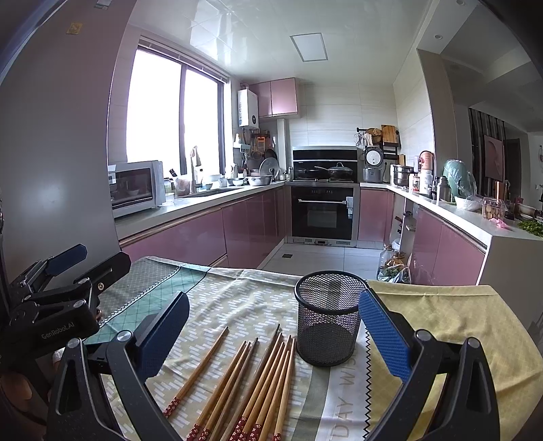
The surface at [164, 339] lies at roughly 3.1 inches from the camera.
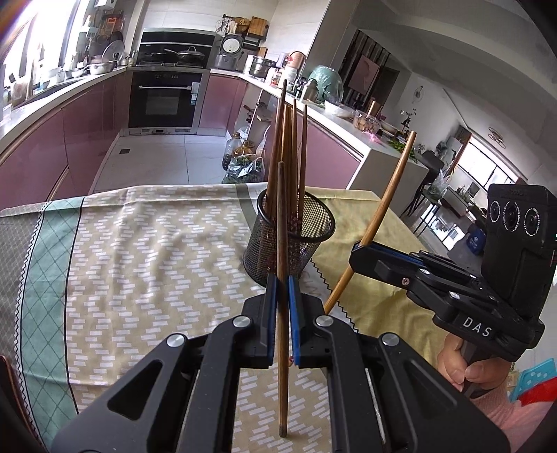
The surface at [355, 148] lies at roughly 30.1 inches from the camera.
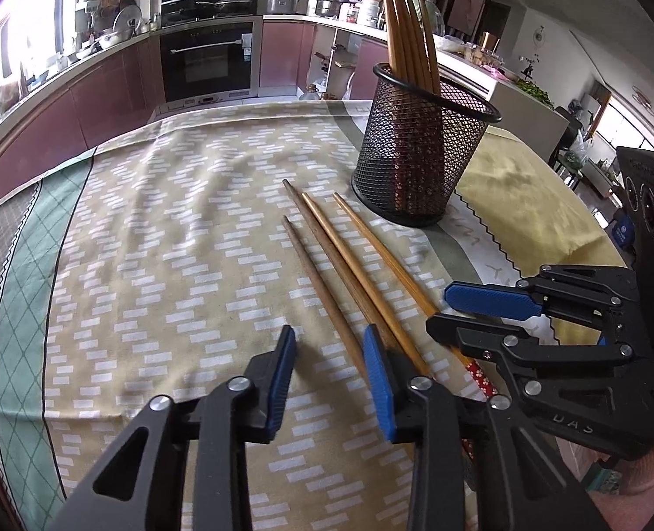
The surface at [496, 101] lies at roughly 20.9 inches from the camera.
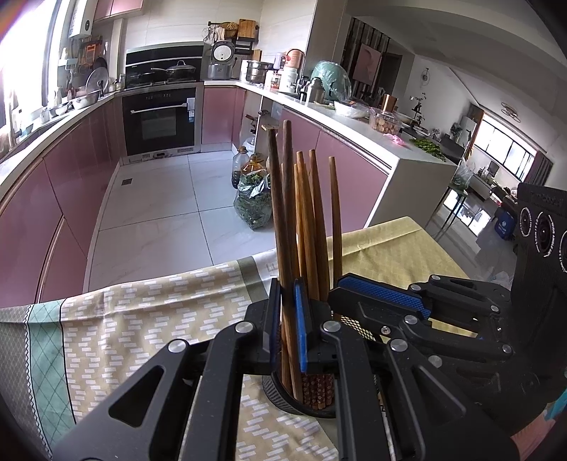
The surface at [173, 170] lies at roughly 71.2 inches from the camera.
